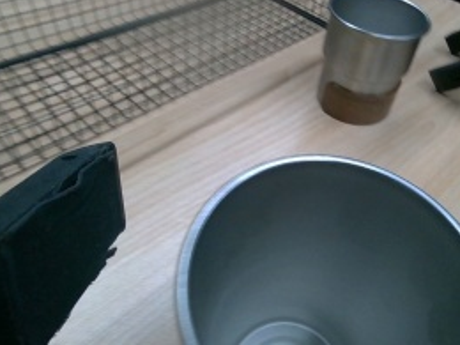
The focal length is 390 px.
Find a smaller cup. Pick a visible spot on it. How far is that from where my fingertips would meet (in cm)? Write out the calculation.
Where the fingertips would meet: at (303, 158), depth: about 11.4 cm
Smaller cup: at (379, 23), depth: about 33.1 cm
Forward = object depth - fingertip depth = 33.1 - 11.4 = 21.7 cm
Right of the fingertips: about 8.4 cm
Down from the fingertips: about -10.2 cm
Straight-line distance = sqrt(forward^2 + right^2 + down^2) = sqrt(21.7^2 + 8.4^2 + (-10.2)^2) = 25.4 cm
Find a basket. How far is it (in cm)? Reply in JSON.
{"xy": [160, 0], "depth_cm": 44.1}
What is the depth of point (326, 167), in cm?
13.6
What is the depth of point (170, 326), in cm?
19.3
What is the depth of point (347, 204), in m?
0.145
